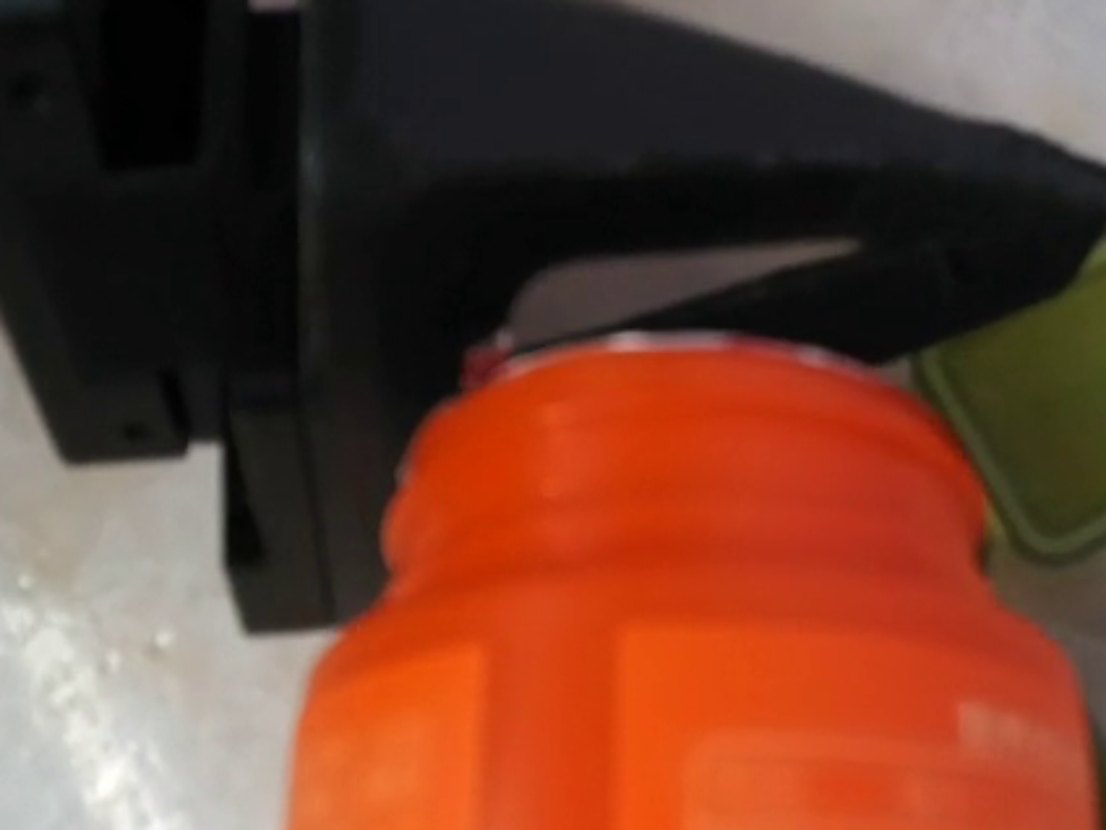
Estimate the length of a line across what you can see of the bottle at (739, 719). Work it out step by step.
Physical span ≈ 4.5 cm
Edge pixels: (303, 719), (1086, 719)
Span in the image = 1086 − 303 = 783 px
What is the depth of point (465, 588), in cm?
6.8
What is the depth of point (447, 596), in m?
0.07
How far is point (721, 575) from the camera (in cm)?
6.5
